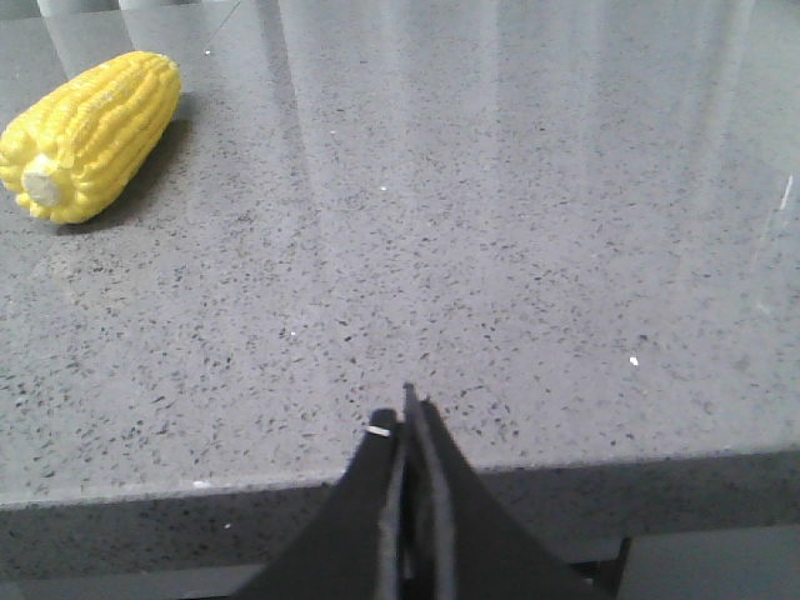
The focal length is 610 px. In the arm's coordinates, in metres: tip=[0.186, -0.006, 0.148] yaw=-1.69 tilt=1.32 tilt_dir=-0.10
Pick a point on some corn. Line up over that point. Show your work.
Corn: at (70, 153)
Going straight down, the gripper lands at: (432, 580)
Gap right in the image ~ -0.141 m
Gap up in the image ~ 0.169 m
Image right, in the arm's axes = (cos(yaw), sin(yaw)) = (cos(-1.69), sin(-1.69)) = (-0.119, -0.993)
Image up, in the arm's axes = (-sin(yaw), cos(yaw)) = (0.993, -0.119)
Move = gap right * image right + gap up * image up = -0.141 * (-0.119, -0.993) + 0.169 * (0.993, -0.119) = (0.185, 0.120) m
Target = tip + move = (0.186, -0.006) + (0.185, 0.120) = (0.371, 0.114) m
Length of the move = sqrt(0.185**2 + 0.120**2) = 0.221 m
Lined up to begin with (within 0.02 m)? 0.221 >= 0.02, so no
